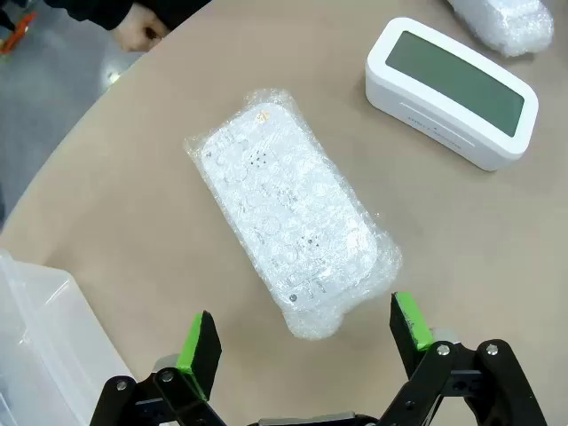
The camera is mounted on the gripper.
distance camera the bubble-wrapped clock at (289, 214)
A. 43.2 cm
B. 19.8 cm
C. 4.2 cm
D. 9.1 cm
B.
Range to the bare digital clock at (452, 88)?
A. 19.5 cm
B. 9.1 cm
A.
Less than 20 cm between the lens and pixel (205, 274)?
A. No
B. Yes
A.
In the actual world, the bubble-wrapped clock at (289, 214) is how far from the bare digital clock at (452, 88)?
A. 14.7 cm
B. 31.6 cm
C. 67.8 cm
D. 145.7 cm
A.
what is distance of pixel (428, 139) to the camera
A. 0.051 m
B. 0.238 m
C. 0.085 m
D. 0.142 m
B.
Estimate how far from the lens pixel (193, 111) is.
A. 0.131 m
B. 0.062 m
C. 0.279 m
C.
